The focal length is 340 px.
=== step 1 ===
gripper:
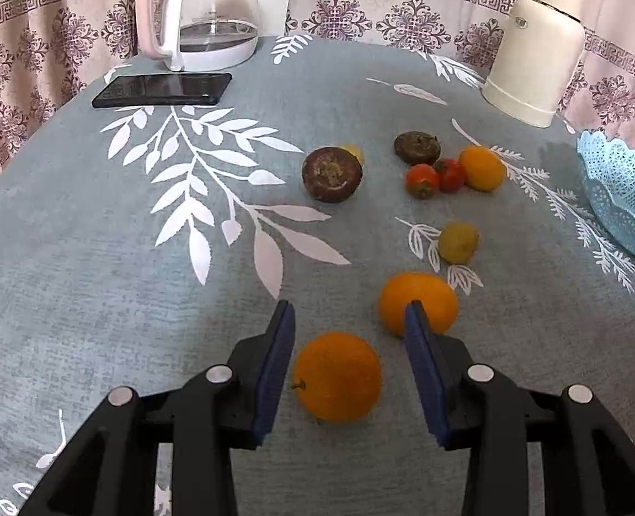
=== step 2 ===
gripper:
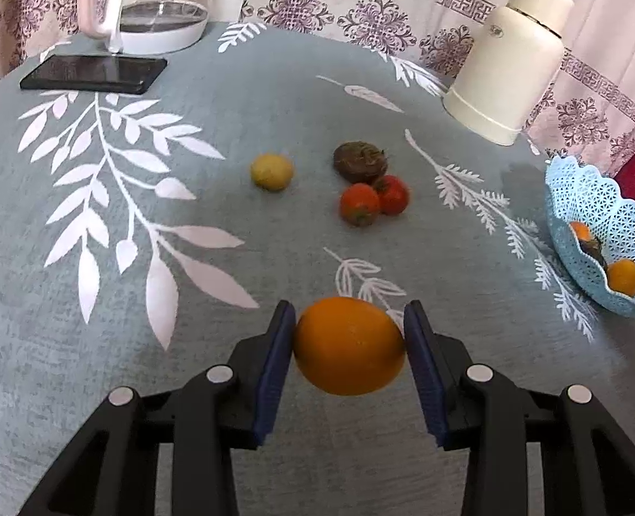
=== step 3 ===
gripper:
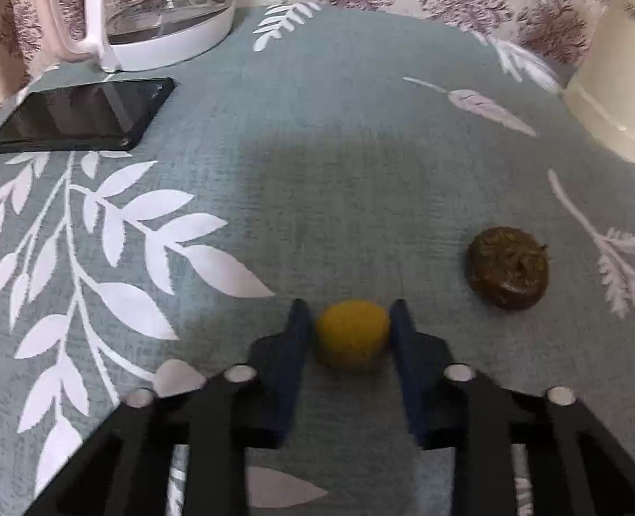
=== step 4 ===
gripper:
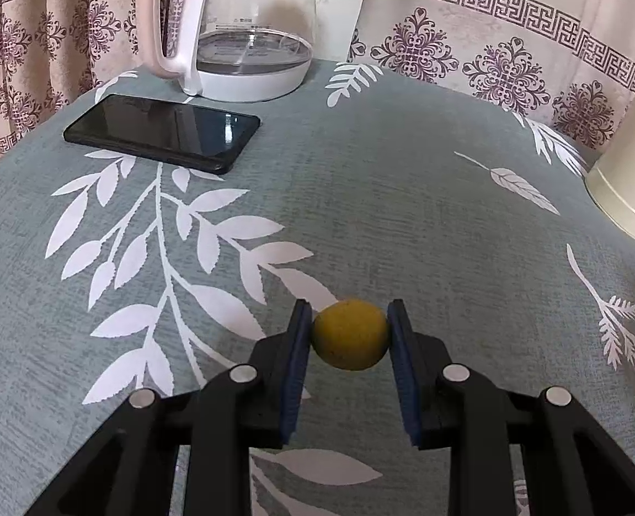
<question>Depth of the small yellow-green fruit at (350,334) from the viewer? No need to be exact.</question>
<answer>The camera is 11 centimetres from the small yellow-green fruit at (350,334).</answer>
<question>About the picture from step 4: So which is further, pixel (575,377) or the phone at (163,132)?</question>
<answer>That's the phone at (163,132).</answer>
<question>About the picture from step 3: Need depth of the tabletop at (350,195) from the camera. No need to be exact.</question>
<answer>It's roughly 17 centimetres from the lens.</answer>
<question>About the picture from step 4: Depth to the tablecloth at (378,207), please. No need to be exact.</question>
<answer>Estimated at 22 centimetres.</answer>
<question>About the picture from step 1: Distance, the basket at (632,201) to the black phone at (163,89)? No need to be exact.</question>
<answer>About 60 centimetres apart.</answer>
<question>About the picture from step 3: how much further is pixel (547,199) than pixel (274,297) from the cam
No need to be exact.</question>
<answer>Roughly 4 centimetres.</answer>
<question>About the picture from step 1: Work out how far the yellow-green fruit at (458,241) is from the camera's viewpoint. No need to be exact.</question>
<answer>The yellow-green fruit at (458,241) sits about 21 centimetres away.</answer>
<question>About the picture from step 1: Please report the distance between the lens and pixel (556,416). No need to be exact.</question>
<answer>Estimated at 6 centimetres.</answer>
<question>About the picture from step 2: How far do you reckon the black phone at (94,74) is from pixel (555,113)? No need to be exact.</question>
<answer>94 centimetres or so.</answer>
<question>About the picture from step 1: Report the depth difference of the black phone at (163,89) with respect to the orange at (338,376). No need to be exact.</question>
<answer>I'd say 20 centimetres.</answer>
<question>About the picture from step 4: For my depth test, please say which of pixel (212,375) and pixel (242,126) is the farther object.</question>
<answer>Pixel (242,126), by depth.</answer>
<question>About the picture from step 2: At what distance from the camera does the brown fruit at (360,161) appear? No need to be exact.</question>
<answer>Roughly 25 centimetres from the viewpoint.</answer>
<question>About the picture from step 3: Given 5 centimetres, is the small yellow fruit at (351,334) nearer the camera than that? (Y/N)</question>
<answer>N</answer>
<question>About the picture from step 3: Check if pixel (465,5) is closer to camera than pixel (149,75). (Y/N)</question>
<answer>N</answer>
